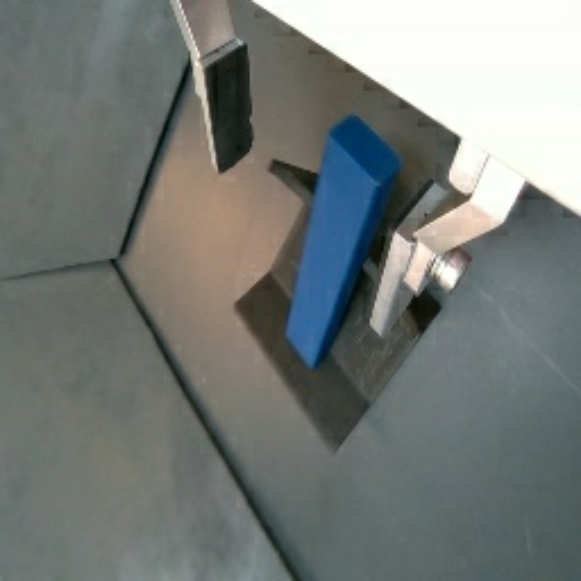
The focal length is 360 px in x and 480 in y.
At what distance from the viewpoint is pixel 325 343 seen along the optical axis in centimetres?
25.7

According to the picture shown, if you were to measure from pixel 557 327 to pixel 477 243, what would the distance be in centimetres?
5.9

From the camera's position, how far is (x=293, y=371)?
0.917ft

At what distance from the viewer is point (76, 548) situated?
1.078 ft

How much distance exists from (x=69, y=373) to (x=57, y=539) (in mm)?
123

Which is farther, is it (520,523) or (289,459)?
(289,459)

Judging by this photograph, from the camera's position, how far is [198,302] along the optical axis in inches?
14.59

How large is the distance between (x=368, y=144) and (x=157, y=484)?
0.314 metres

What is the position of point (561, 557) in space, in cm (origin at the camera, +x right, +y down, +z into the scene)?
(17.5, 12.7, 22.3)

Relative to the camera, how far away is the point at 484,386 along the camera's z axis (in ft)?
0.780

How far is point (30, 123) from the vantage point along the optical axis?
0.357 m

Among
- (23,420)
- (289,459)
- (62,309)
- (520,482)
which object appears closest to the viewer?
(520,482)

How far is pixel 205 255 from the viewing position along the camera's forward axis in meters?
0.360

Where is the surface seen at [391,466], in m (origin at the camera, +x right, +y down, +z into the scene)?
(0.084, 0.103, 0.276)

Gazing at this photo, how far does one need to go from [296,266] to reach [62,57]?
0.890ft

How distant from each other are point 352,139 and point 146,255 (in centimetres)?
31.0

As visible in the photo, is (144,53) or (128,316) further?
(128,316)

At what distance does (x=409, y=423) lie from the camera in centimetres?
26.6

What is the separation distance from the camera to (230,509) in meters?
0.340

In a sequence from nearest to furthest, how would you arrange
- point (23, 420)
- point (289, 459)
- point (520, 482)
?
1. point (520, 482)
2. point (289, 459)
3. point (23, 420)

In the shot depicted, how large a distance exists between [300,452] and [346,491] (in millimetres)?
46

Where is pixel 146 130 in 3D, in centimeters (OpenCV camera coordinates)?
(-14.3, -12.5, 36.6)

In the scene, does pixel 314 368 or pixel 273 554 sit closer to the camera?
pixel 314 368
